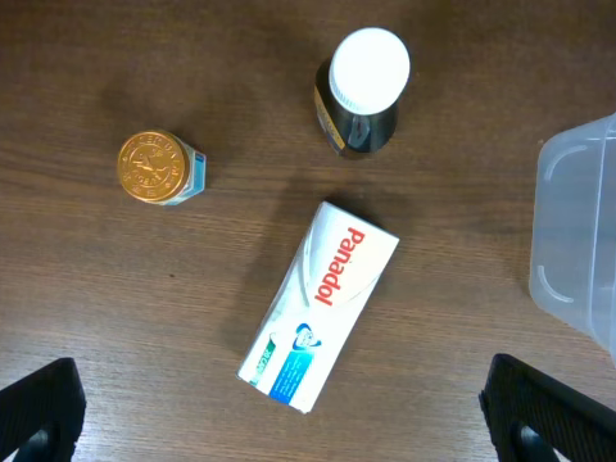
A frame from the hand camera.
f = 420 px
<question>Point to the white cap, then give the depth in centimetres. Return JSON.</question>
<answer>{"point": [362, 93], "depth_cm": 17}</answer>
<question>What's the camera depth reading for the white Panadol box, in centimetres? Return JSON.</question>
<answer>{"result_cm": 25}</answer>
<question>Find the small gold-lidded jar. Give the pixel, then the depth in centimetres. Return JSON.</question>
<answer>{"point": [157, 168], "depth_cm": 22}</answer>
